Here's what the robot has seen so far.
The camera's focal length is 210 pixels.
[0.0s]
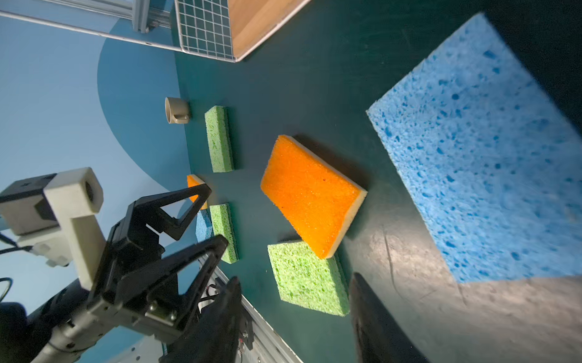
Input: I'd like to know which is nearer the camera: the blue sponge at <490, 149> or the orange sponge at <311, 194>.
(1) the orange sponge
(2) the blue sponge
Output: (2) the blue sponge
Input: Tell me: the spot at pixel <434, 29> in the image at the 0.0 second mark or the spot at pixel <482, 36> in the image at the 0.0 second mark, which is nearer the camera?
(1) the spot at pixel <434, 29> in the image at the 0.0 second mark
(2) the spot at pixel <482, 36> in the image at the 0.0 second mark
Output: (2) the spot at pixel <482, 36> in the image at the 0.0 second mark
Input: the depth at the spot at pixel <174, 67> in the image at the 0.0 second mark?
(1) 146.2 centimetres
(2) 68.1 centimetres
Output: (2) 68.1 centimetres
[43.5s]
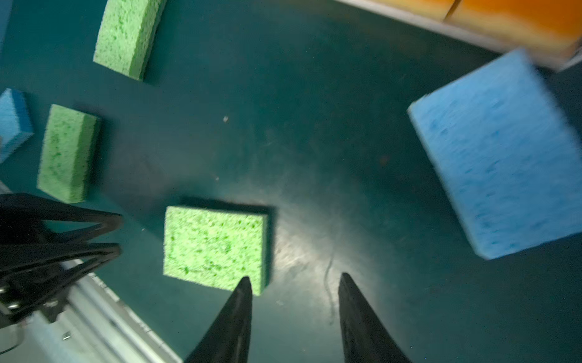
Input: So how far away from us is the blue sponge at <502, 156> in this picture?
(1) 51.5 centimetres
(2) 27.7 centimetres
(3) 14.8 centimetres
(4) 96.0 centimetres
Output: (3) 14.8 centimetres
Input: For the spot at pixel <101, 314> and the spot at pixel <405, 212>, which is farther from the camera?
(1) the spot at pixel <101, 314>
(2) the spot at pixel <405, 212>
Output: (1) the spot at pixel <101, 314>
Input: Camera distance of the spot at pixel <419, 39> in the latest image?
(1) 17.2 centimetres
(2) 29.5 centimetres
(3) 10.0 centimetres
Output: (1) 17.2 centimetres
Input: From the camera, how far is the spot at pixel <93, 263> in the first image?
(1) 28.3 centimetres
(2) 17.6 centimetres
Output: (2) 17.6 centimetres
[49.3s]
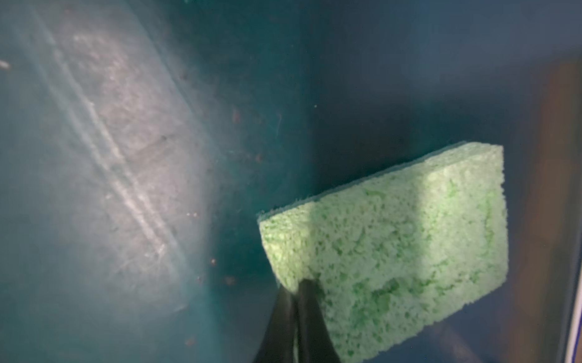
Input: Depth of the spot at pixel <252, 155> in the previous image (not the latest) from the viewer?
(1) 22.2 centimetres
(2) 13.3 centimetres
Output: (1) 22.2 centimetres
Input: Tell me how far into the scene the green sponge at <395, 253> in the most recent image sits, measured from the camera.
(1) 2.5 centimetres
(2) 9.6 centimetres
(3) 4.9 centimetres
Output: (2) 9.6 centimetres
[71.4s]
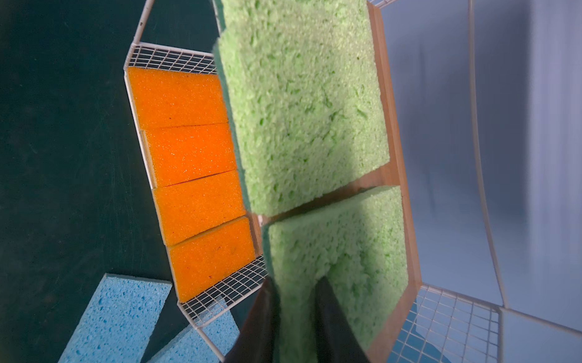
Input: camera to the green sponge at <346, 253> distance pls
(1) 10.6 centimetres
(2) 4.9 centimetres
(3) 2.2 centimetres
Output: (1) 10.6 centimetres
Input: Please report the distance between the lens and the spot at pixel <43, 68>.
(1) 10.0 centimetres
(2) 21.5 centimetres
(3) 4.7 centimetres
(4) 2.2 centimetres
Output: (2) 21.5 centimetres
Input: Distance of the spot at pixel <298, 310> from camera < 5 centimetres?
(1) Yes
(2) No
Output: (2) No
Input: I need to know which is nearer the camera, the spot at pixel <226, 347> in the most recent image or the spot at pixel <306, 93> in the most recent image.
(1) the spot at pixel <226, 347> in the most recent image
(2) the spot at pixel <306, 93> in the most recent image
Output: (2) the spot at pixel <306, 93> in the most recent image
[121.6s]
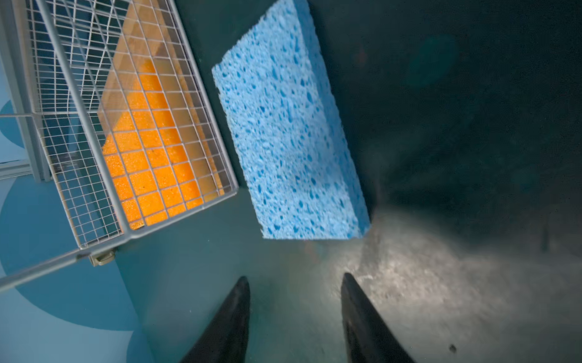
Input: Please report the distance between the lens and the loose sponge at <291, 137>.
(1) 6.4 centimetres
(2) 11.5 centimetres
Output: (2) 11.5 centimetres
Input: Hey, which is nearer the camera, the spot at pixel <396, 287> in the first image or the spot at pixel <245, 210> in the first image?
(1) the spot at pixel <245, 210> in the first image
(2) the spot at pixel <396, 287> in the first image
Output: (2) the spot at pixel <396, 287> in the first image
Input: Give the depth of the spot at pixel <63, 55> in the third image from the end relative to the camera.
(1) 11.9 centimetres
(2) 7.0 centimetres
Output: (2) 7.0 centimetres
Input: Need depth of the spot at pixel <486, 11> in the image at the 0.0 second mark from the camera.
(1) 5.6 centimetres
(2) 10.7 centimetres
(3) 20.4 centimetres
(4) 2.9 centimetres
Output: (2) 10.7 centimetres
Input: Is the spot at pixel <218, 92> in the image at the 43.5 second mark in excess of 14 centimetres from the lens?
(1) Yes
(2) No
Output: (1) Yes
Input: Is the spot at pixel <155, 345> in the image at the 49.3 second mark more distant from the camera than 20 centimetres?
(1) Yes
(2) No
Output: (2) No
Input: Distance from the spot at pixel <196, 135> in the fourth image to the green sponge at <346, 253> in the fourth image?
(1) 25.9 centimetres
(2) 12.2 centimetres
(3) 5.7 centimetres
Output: (1) 25.9 centimetres
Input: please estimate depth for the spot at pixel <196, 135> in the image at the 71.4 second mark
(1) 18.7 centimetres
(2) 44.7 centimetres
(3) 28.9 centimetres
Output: (3) 28.9 centimetres
